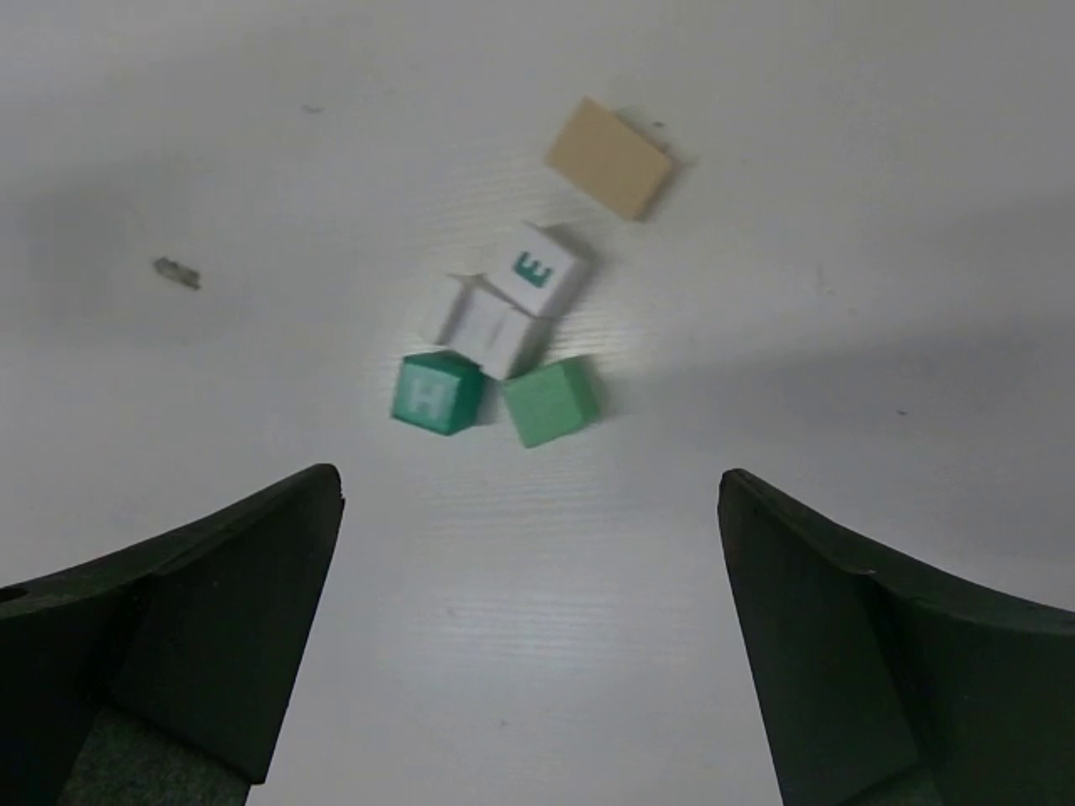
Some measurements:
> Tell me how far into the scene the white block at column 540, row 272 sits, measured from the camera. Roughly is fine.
approximately 11 inches
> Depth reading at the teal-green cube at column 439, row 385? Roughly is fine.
approximately 11 inches
